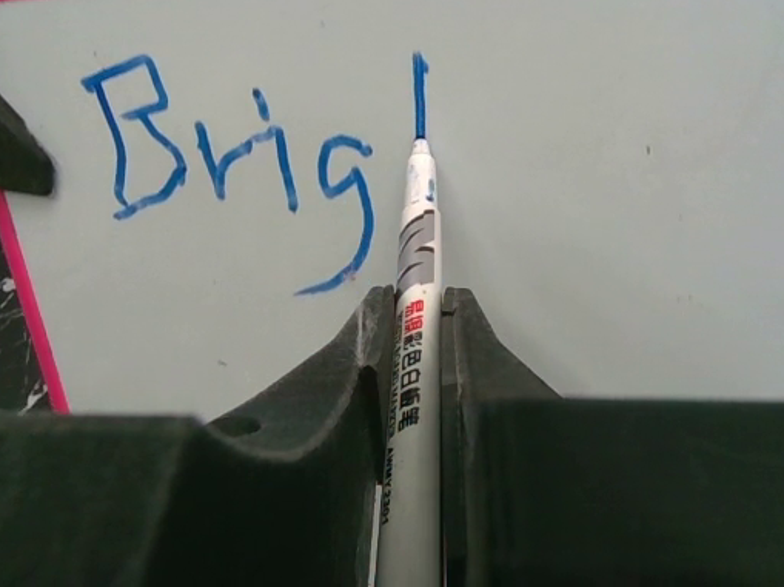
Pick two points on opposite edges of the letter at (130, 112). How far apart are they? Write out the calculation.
True size ~ 4.2 cm
Endpoints: (119, 63), (153, 204)
Apparent size = sqrt((153 - 119)**2 + (204 - 63)**2) = 145 px
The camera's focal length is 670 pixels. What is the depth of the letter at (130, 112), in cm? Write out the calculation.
Depth = focal length * true size / apparent size = 670 * 4.2 / 145 = 19.4 cm
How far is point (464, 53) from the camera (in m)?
0.176
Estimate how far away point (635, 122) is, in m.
0.175
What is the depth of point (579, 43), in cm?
17.1
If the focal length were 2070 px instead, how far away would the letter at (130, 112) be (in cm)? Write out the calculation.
Depth = focal length * true size / apparent size = 2070 * 4.2 / 145 = 60.0 cm
